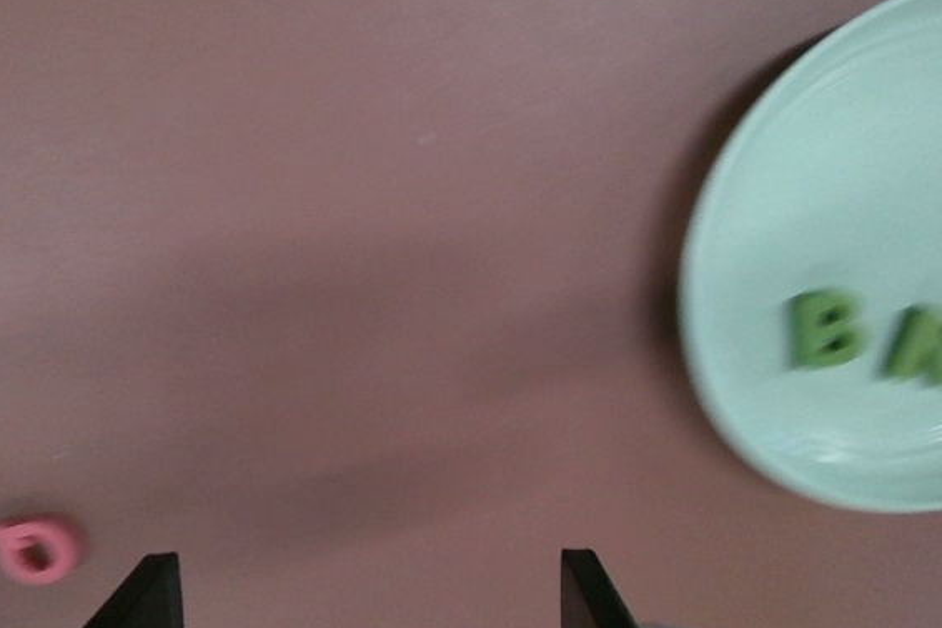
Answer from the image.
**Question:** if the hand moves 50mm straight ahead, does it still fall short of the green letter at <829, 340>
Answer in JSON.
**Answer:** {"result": true}

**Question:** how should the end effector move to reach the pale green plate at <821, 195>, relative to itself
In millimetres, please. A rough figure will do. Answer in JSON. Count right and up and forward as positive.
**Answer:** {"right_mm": 170, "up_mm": 100, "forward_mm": 94}

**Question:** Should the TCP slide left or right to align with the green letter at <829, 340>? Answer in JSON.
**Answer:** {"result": "right"}

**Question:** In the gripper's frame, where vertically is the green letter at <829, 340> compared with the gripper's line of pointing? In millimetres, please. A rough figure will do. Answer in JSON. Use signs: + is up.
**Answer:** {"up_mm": 43}

